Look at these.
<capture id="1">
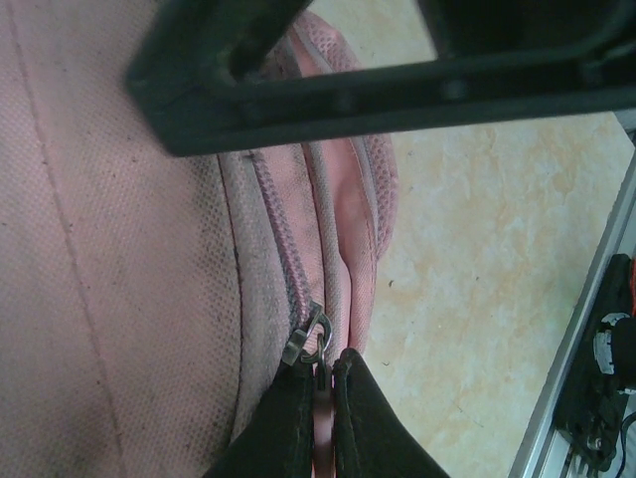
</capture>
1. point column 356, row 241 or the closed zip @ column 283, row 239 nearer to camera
the closed zip @ column 283, row 239
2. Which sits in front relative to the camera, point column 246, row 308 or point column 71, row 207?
point column 246, row 308
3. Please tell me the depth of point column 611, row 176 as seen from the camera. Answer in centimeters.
43.2 centimetres
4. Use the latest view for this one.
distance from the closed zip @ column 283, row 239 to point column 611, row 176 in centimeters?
47.4 centimetres
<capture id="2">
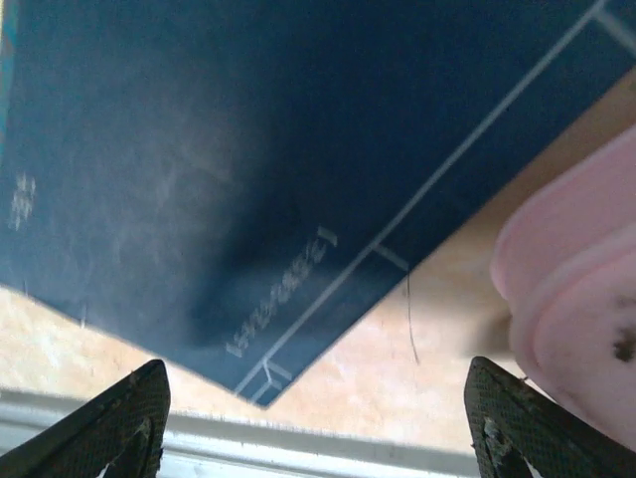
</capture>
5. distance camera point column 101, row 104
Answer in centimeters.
7.5 centimetres
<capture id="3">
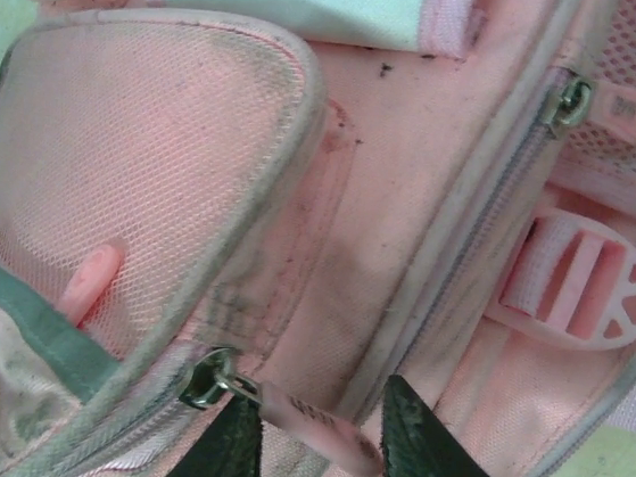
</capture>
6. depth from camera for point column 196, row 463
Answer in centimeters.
6.4 centimetres
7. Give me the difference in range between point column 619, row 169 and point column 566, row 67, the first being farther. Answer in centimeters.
2.1 centimetres
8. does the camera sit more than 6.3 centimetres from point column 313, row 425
yes
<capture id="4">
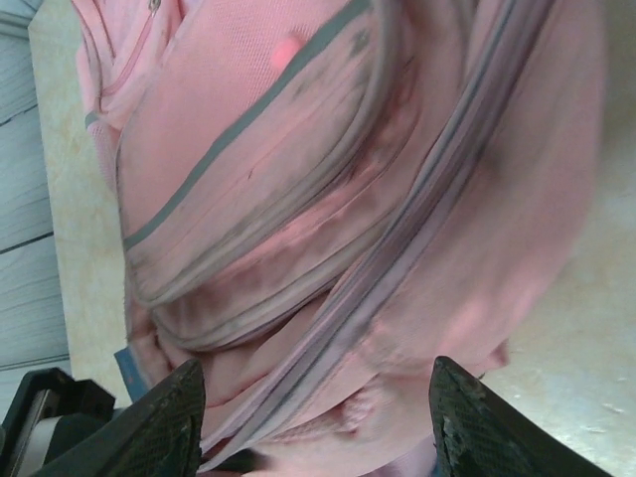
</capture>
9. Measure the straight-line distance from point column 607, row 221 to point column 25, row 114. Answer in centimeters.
84.4 centimetres
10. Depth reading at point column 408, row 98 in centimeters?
16.1 centimetres
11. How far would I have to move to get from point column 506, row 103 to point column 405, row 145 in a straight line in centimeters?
4.1 centimetres
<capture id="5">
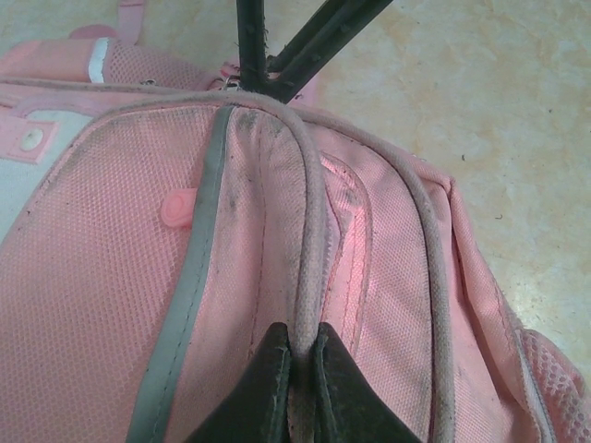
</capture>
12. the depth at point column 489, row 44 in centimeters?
31.4 centimetres
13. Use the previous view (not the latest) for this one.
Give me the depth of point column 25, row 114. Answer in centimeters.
67.2 centimetres
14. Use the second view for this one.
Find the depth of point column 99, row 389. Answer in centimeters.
14.9 centimetres
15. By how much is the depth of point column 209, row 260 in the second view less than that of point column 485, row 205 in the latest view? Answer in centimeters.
16.3 centimetres
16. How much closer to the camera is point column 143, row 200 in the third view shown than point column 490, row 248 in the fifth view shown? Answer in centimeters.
11.2 centimetres
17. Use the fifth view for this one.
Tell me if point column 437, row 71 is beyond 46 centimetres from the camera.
no
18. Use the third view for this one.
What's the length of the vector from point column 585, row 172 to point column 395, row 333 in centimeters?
6.8 centimetres
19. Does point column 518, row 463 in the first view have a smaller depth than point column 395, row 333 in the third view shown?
no
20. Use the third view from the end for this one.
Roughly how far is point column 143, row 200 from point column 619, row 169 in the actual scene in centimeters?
13.0 centimetres
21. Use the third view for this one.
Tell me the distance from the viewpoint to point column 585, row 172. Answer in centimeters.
11.6 centimetres
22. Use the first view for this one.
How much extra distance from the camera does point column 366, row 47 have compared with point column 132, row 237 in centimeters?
16.5 centimetres
